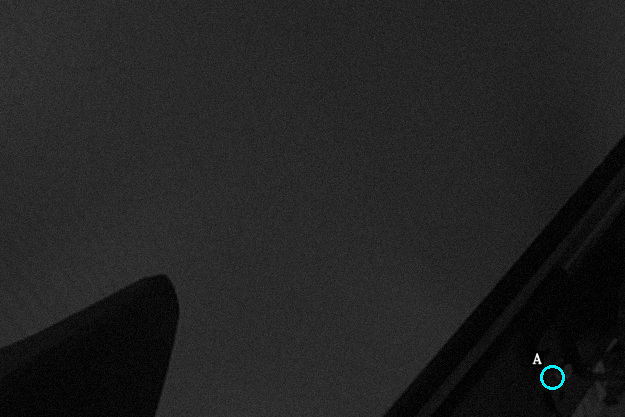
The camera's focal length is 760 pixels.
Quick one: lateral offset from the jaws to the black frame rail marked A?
10.1 cm to the right

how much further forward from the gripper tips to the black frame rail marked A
About 14.9 cm

